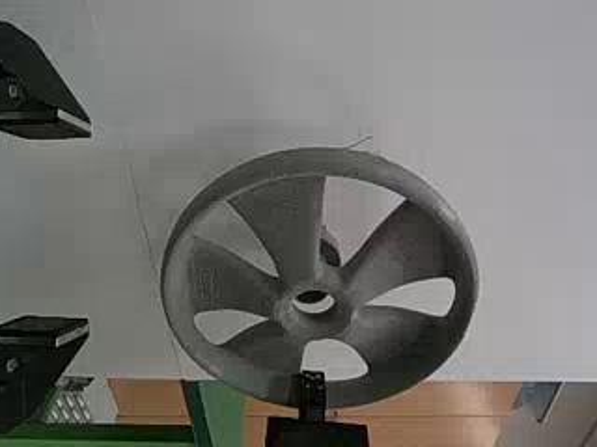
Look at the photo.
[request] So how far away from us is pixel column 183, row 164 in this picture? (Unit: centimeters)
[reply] 42.9 cm.
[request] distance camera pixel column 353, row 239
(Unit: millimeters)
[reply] 492 mm.
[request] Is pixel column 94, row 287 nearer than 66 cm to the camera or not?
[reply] Yes.
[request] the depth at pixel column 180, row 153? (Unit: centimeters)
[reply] 42.2 cm.
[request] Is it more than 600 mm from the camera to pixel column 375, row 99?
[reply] No.
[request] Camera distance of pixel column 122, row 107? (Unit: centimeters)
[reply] 39.1 cm.
